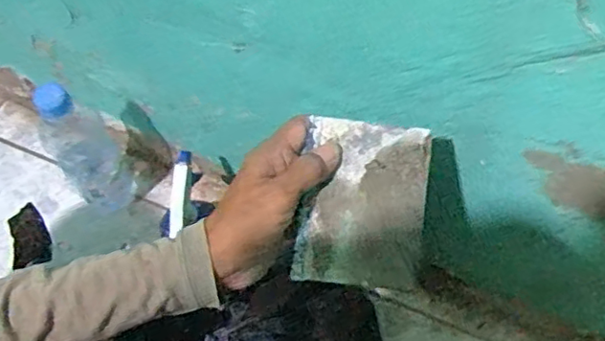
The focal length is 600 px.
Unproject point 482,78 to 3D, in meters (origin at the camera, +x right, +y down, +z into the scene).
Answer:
(0.130, -0.066, 0.434)

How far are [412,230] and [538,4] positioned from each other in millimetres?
173

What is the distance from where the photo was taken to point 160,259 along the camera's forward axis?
39.6 centimetres

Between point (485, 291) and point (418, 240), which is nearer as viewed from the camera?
point (418, 240)

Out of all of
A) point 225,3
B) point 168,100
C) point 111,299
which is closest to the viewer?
point 111,299

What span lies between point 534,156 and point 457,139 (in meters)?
0.062

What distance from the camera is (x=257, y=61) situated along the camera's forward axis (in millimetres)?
544

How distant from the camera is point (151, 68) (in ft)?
2.138

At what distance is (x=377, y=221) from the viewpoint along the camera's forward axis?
17.31 inches

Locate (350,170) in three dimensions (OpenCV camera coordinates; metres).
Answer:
(0.035, 0.000, 0.443)

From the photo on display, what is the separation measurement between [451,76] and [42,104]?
405mm

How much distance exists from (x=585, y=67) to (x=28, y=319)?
1.287 ft

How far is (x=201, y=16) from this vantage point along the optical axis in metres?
0.524

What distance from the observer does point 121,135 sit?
2.712ft

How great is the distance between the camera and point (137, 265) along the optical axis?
39.4 centimetres

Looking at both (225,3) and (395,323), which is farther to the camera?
(395,323)

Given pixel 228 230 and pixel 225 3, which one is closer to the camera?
pixel 228 230

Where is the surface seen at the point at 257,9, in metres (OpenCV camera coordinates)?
(-0.036, -0.129, 0.484)

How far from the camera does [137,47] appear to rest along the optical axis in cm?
62.9

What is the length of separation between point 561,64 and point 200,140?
437 mm

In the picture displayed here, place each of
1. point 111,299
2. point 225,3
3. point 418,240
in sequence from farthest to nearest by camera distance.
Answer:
1. point 225,3
2. point 418,240
3. point 111,299

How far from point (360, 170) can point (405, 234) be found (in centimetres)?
5.6

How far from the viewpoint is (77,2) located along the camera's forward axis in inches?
23.49
